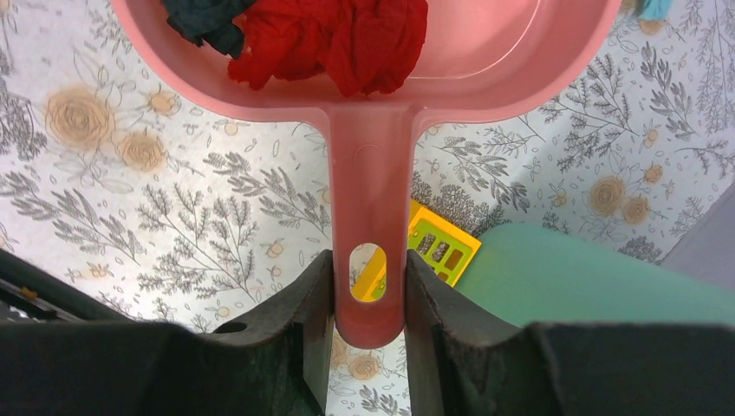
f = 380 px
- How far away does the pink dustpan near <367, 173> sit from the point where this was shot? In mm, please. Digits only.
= 113
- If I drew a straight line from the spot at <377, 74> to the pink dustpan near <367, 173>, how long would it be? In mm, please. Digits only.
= 30
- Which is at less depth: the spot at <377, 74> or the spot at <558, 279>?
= spot at <377, 74>
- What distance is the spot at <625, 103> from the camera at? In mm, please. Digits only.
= 341
